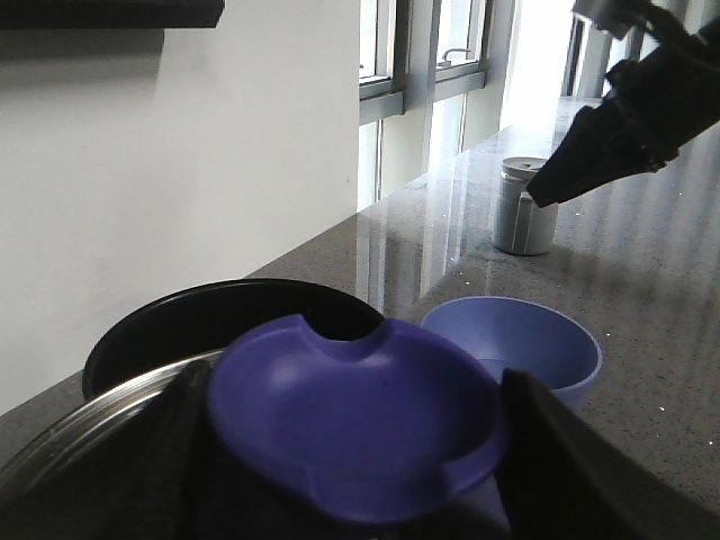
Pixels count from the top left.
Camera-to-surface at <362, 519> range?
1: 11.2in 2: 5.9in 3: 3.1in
3
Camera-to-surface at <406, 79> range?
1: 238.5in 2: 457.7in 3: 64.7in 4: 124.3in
3
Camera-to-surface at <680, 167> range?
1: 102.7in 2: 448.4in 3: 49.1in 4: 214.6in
3
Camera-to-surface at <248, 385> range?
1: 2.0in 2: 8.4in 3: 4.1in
3
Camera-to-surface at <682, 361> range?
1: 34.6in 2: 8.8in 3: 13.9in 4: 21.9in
4
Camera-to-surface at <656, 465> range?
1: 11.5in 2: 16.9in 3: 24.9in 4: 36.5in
2
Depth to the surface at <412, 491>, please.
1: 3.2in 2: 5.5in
1
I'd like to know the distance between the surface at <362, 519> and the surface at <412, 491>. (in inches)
0.3in
